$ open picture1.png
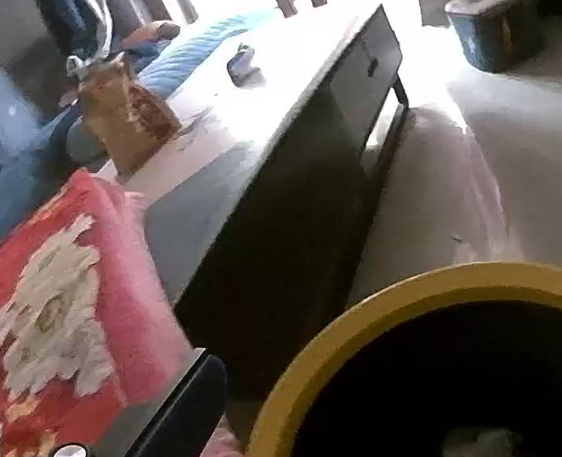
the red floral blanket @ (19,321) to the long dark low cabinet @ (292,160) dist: 23 in
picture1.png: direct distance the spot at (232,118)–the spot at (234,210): 16 in
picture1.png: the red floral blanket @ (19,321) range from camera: 20 in
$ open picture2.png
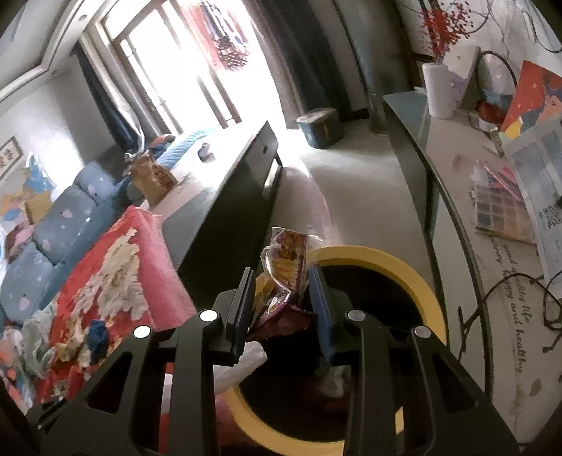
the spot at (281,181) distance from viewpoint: 60 in
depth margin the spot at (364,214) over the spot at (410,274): 31 in
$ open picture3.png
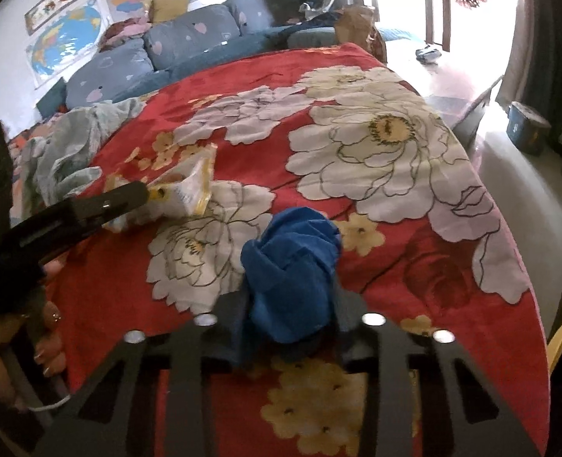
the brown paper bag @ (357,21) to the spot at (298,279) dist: 37 in
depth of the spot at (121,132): 13 in
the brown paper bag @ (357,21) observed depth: 22 in
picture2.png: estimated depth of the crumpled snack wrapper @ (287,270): 5 in
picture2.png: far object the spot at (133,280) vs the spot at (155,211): the spot at (155,211)
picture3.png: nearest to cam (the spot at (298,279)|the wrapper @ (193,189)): the spot at (298,279)
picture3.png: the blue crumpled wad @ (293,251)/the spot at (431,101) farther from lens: the spot at (431,101)
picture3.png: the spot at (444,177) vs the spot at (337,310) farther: the spot at (444,177)
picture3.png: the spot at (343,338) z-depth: 3 in
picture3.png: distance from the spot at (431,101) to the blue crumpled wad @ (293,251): 27 in
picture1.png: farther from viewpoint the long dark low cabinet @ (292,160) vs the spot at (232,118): the spot at (232,118)
